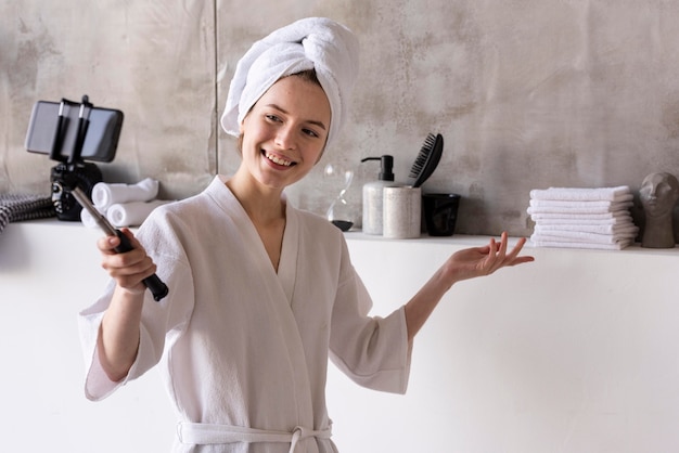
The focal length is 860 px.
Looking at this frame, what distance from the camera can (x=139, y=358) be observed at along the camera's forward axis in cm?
122

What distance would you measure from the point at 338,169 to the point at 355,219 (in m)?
0.14

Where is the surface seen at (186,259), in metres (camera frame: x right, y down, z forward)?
(-0.24, 0.05, 1.34)

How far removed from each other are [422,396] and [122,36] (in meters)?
1.30

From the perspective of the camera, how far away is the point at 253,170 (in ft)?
4.71

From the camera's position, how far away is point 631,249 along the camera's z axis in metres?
1.85

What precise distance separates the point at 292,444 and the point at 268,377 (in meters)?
0.12

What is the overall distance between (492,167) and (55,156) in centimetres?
102

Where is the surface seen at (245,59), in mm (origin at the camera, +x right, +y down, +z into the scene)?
(-161, -287, 1467)

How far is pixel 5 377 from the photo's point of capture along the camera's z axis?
2.40 m

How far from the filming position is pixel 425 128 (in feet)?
6.91

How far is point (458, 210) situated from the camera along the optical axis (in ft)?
6.91

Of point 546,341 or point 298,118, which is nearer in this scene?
point 298,118

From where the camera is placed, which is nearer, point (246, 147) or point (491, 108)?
point (246, 147)

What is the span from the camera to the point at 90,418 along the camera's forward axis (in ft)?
7.63

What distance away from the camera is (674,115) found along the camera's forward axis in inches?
74.5

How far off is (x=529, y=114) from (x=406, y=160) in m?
0.32

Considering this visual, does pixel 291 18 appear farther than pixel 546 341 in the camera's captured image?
Yes

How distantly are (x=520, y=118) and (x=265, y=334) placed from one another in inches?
36.6

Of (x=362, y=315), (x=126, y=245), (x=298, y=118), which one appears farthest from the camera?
(x=362, y=315)

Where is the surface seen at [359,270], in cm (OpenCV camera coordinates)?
(5, 10, 202)

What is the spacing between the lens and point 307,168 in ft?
4.76

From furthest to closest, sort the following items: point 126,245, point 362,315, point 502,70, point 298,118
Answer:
point 502,70
point 362,315
point 298,118
point 126,245
